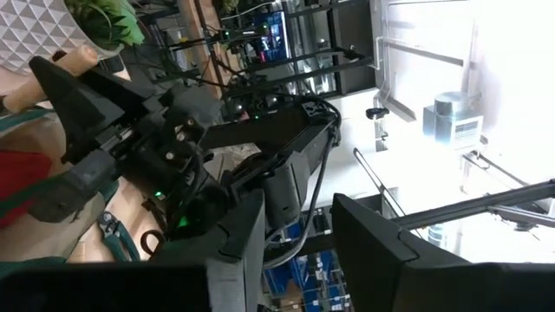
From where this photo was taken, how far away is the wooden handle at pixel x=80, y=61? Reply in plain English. That's 0.222m.
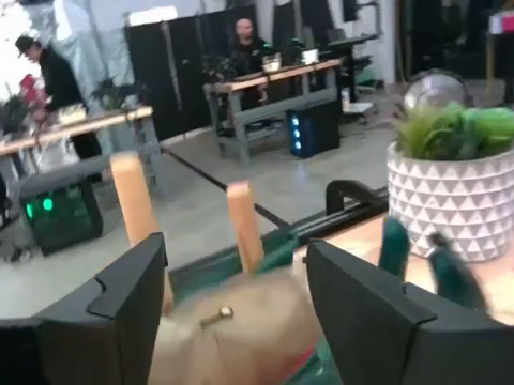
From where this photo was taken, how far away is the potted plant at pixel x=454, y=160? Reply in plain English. That's 0.367m.
